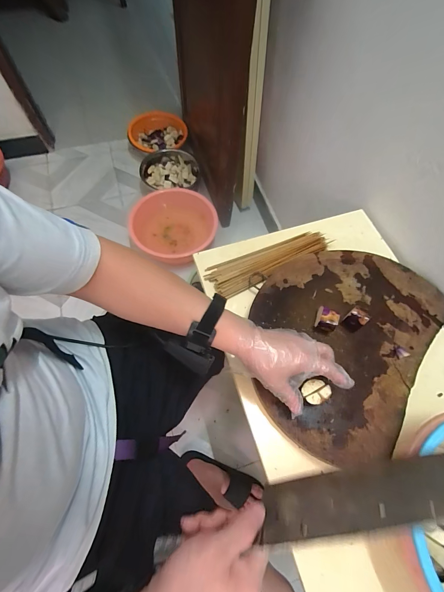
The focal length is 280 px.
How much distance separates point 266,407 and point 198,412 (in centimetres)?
55.4

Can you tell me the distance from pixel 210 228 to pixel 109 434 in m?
0.93

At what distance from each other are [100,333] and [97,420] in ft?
0.47

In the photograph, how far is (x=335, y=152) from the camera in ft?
3.33

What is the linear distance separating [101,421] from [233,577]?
25.0 centimetres

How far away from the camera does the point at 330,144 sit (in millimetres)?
1012

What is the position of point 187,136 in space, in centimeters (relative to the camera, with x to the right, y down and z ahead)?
(-16.4, -77.2, 137.3)

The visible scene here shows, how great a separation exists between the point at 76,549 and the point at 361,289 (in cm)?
56.3

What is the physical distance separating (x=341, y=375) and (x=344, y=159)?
35.48 inches

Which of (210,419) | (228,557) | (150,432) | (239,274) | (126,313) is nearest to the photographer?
(228,557)

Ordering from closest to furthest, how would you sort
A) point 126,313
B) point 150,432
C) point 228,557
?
point 228,557 < point 126,313 < point 150,432

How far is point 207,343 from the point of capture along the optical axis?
373 mm

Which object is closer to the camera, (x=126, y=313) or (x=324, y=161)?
(x=126, y=313)

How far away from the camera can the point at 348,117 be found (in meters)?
0.88

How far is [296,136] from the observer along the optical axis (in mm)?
1122

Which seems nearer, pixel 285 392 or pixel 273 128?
pixel 285 392

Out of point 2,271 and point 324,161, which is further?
point 324,161

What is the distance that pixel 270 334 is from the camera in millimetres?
390

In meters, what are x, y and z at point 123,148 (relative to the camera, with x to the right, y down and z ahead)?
(-0.497, -0.743, 1.431)

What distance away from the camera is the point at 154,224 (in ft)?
3.88

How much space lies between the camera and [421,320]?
48.8 cm

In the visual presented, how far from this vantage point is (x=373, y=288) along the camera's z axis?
20.42 inches

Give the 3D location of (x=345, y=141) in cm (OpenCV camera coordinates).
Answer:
(42.4, -52.6, 95.3)
